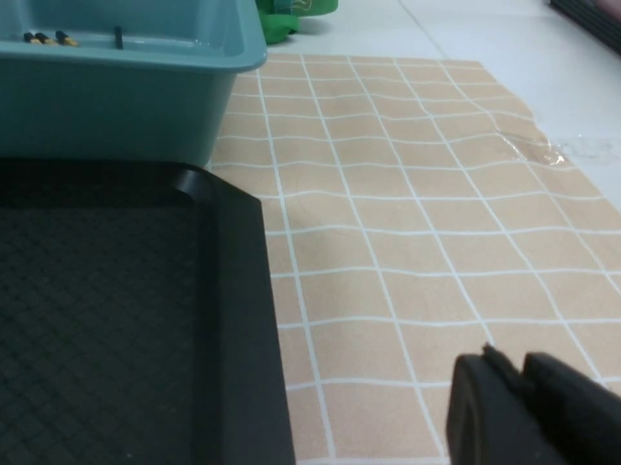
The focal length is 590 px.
The camera is separated from the black tray located at (x=59, y=291) by 299 millimeters.
The spot at (x=587, y=92) sits 542 millimeters from the camera.
Of the pair the spot at (x=513, y=194) and the spot at (x=201, y=22), the one farther out is the spot at (x=201, y=22).
The distance between the lens and the spot at (x=305, y=417) is 255 millimeters.
